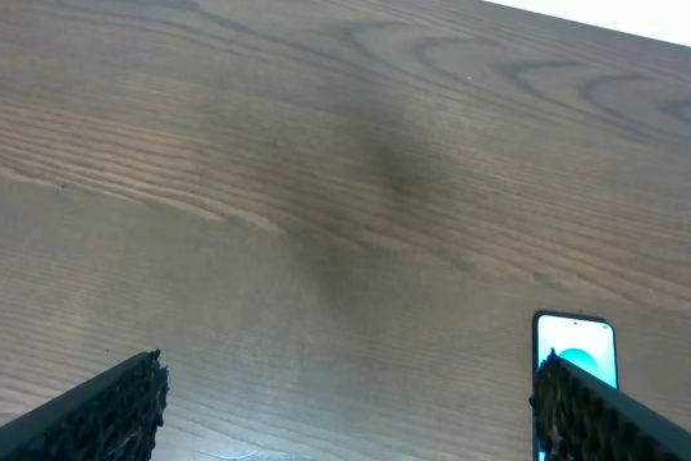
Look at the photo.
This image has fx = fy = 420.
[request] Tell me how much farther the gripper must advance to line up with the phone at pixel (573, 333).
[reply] About 229 millimetres
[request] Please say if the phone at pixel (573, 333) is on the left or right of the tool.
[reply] Right
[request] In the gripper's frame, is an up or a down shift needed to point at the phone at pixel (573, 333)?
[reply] Down
